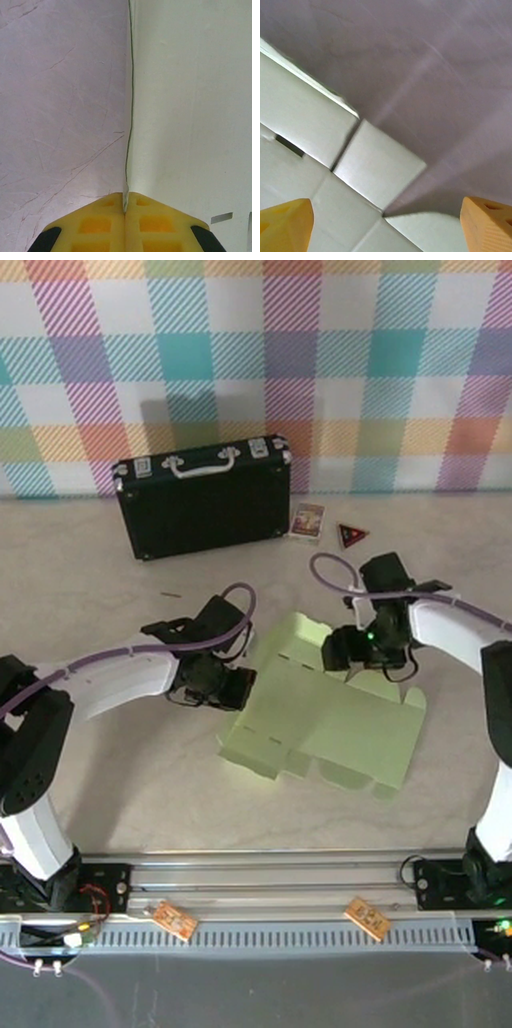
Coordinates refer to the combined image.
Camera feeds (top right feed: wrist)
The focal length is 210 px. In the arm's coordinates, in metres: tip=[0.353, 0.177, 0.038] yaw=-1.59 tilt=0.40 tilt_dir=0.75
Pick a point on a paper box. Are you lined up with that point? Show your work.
Paper box: pixel (375, 167)
Spot straight below the gripper: (398, 185)
Error right in the picture ~ -0.013 m
Error up in the picture ~ 0.010 m
Picture right, in the arm's axes = (cos(yaw), sin(yaw)) = (cos(-1.59), sin(-1.59)) = (-0.019, -1.000)
Picture up, in the arm's axes = (-sin(yaw), cos(yaw)) = (1.000, -0.019)
Move = error right * picture right + error up * picture up = -0.013 * (-0.019, -1.000) + 0.010 * (1.000, -0.019) = (0.010, 0.013) m
New position = tip + move = (0.353, 0.177) + (0.010, 0.013) = (0.363, 0.190) m
Distance to move = sqrt(0.010**2 + 0.013**2) = 0.016 m
Lined up (within 0.02 m)? 0.016 < 0.02, so yes
